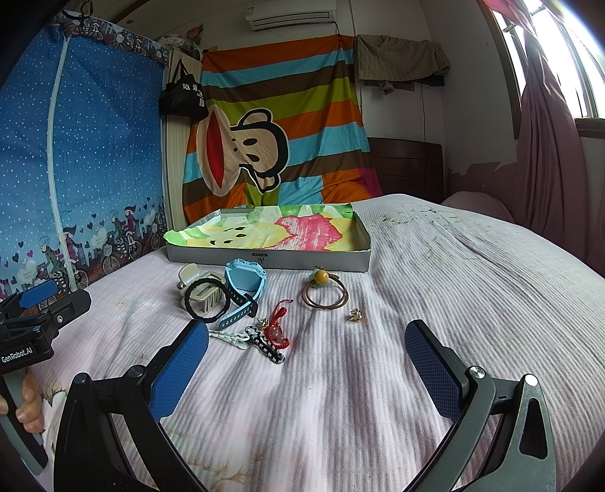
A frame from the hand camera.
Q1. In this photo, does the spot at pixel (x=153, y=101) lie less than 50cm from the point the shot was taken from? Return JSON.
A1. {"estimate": false}

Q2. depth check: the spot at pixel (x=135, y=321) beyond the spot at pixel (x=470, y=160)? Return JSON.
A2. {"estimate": false}

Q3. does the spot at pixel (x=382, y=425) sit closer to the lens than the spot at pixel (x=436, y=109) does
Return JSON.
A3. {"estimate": true}

